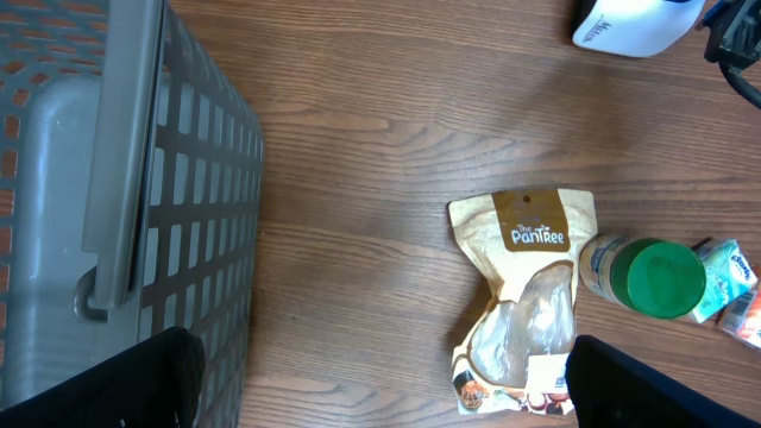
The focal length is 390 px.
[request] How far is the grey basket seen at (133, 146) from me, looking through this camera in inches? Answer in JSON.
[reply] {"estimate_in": 5.5}
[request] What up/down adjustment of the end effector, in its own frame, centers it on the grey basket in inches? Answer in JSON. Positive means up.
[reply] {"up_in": 1.3}
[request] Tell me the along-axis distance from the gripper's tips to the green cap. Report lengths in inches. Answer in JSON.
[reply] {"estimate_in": 7.8}
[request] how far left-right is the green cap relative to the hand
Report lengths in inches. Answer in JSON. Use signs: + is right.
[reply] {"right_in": 9.2}
